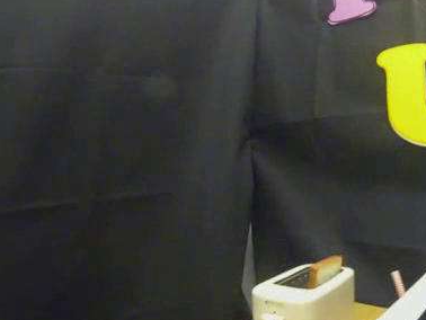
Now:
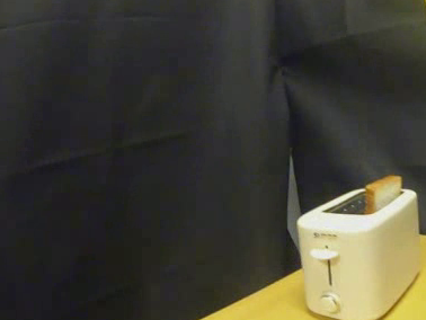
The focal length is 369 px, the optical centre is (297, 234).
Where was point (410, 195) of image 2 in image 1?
[348, 272]
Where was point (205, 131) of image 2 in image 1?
[177, 193]
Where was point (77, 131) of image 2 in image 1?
[65, 180]
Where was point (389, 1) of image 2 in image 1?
[354, 87]
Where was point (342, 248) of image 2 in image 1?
[287, 314]
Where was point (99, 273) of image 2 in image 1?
[69, 312]
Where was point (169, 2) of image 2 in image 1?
[161, 67]
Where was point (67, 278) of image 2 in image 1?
[40, 313]
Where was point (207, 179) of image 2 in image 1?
[174, 237]
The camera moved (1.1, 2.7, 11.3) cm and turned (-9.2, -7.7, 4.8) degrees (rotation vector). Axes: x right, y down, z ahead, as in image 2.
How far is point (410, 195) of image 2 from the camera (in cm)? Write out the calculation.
In image 1: (348, 272)
Lens distortion: too large to triangulate
Depth by eye ≈ 55.5 cm
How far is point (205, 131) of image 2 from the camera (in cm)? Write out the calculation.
In image 1: (177, 193)
Lens distortion: too large to triangulate
Depth by eye ≈ 83.5 cm
